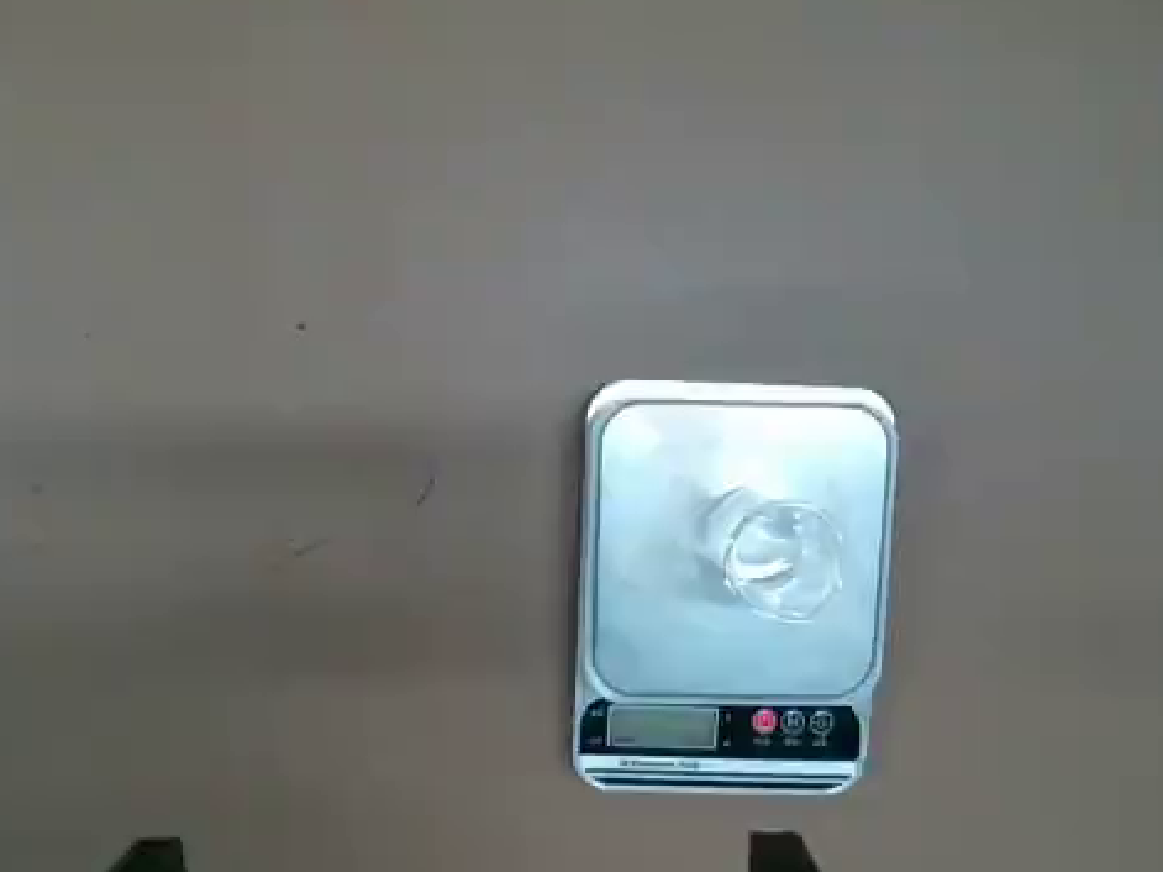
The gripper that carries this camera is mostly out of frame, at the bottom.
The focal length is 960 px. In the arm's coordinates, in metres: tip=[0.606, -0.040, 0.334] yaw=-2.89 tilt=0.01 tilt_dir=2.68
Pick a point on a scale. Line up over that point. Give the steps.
Scale: at (737, 500)
Where the gripper would land: (507, 532)
Offset right in the picture ≈ 0.107 m
Offset up in the picture ≈ 0.018 m
Picture right, in the arm's axes = (cos(yaw), sin(yaw)) = (cos(-2.89), sin(-2.89)) = (-0.969, -0.249)
Picture up, in the arm's axes = (-sin(yaw), cos(yaw)) = (0.249, -0.969)
Move = offset right · picture right + offset up · picture up = 0.107 · (-0.969, -0.249) + 0.018 · (0.249, -0.969) = (-0.099, -0.044) m
New position = tip + move = (0.606, -0.040) + (-0.099, -0.044) = (0.507, -0.084) m
Length of the move = √((-0.099)² + (-0.044)²) = 0.108 m
Lined up already (within 0.02 m)? 0.108 ≥ 0.02, so no
